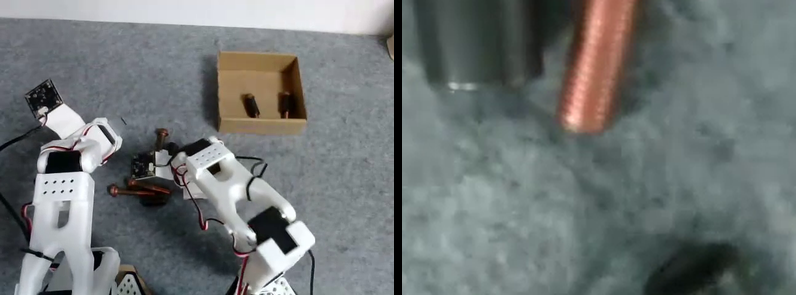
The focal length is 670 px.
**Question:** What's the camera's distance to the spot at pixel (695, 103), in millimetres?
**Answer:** Roughly 113 millimeters

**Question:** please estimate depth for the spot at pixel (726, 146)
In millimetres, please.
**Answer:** Roughly 115 millimeters

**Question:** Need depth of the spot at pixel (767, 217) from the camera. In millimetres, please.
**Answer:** Roughly 118 millimeters

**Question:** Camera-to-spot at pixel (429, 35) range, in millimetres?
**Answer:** Roughly 102 millimeters

